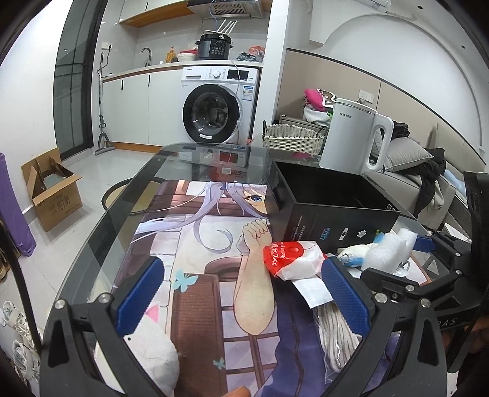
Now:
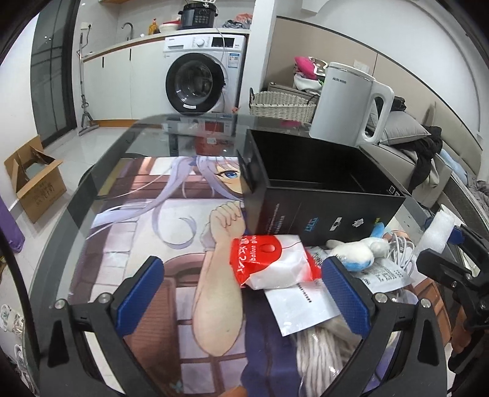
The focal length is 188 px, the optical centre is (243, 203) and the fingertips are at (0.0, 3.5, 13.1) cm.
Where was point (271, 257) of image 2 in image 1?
[296, 255]
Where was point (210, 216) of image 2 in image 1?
[242, 230]
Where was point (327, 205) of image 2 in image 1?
[337, 218]
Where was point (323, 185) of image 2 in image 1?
[335, 203]
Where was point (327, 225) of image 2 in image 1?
[337, 235]
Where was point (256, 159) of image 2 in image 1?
[283, 184]
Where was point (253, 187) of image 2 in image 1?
[280, 206]
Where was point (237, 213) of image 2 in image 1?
[264, 229]
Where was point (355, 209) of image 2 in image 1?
[359, 222]
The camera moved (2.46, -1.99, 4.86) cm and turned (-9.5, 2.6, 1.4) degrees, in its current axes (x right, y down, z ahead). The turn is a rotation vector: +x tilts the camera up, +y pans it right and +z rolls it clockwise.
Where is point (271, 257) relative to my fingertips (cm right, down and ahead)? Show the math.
Match in image 1: (296, 255)
Lens distortion: small
Corrected for the turn = (296, 255) rotated by (9.5, -2.6, -1.4) degrees = (286, 221)
Shift in y = 221 - 257 = -36 px
Pixels from centre = 221 - 203 = 18 px
Depth = (focal length * move down - pixels from centre * move ahead) / shift = (188 * (-1.99) - 18 * 4.86) / (-36) = (-374.12 - 87.48) / (-36) = -461.6 / (-36) = 12.8 cm
Right of the camera: about 1.9 cm
Down from the camera: about 3.9 cm
From the fingertips = (right, down, depth) - fingertips = (1.9, 3.9, 12.8) - (0.0, 3.5, 13.1) = (1.9, 0.4, -0.3) cm
If I closed now, would that point be between the fingertips? yes
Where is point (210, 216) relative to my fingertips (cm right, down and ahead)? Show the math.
Match in image 1: (242, 230)
Lens distortion: small
Corrected for the turn = (242, 230) rotated by (9.5, -2.6, -1.4) degrees = (234, 199)
Shift in x = 234 - 210 = 24 px
Pixels from centre = 234 - 243 = -9 px
Depth = (focal length * move right - pixels from centre * move ahead) / shift = (188 * 2.46 - (-9) * 4.86) / 24 = (462.48 - (-43.74)) / 24 = 506.22 / 24 = 21.1 cm
Right of the camera = (x - centre x) * depth / focal length = (210 - 243) * 21.1 / 188 = -3.7 cm
Down from the camera = (y - centre y) * depth / focal length = (216 - 203) * 21.1 / 188 = 1.5 cm
From the fingertips = (right, down, depth) - fingertips = (-3.7, 1.5, 21.1) - (0.0, 3.5, 13.1) = (-3.7, -2.0, 8.0) cm
If I closed now, would that point be between the fingertips? no
